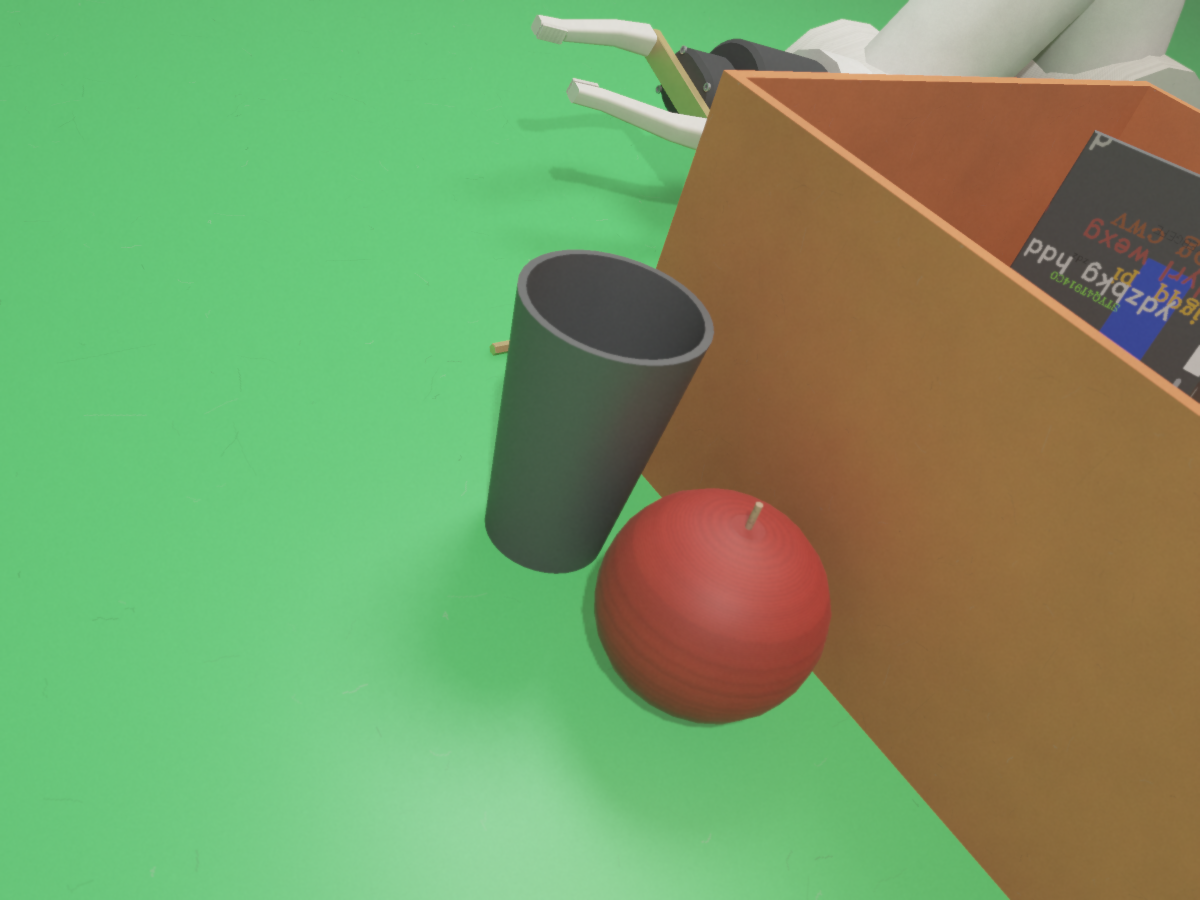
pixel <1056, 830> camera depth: 33cm
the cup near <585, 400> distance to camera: 35cm
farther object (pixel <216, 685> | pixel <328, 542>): Pixel <328, 542>
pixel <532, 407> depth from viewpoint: 36cm
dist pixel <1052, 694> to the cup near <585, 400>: 17cm
